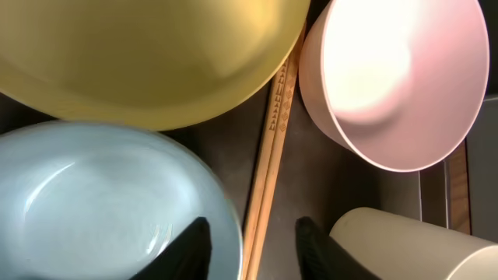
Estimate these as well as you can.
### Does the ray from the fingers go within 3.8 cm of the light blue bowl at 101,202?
no

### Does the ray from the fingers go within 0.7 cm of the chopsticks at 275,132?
no

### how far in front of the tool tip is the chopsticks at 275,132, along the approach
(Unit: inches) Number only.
3.1

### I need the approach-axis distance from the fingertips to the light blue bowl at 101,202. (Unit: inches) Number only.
1.5

